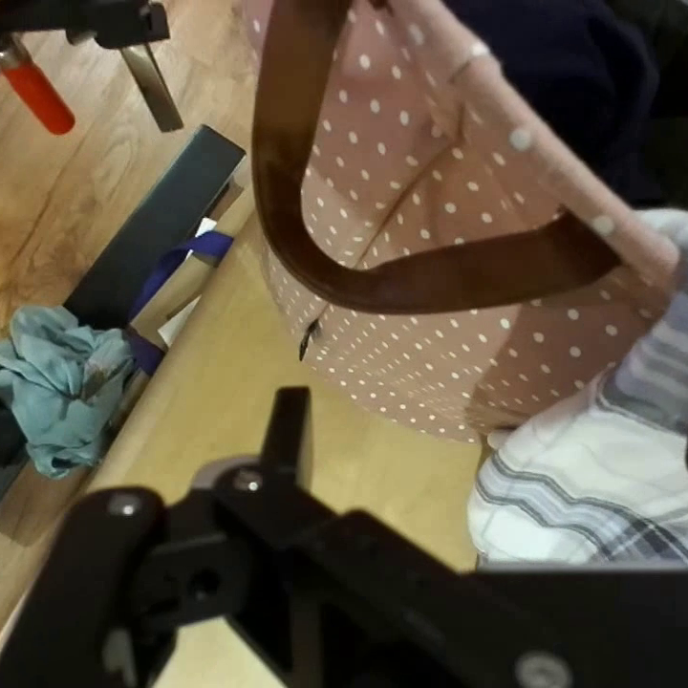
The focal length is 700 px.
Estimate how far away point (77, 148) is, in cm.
103.6
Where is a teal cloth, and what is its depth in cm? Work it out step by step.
Position in the image: (53, 371)
Edge pixels: (20, 426), (112, 329)
Apparent size = sqrt((112 - 20)**2 + (426 - 329)**2) = 134 px
True size ~ 15.9 cm
Depth = focal length * true size / apparent size = 700 * 15.9 / 134 = 83.1 cm
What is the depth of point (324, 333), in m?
0.47
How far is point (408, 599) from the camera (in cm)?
8.2
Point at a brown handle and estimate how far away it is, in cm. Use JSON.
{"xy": [511, 268], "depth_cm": 18.0}
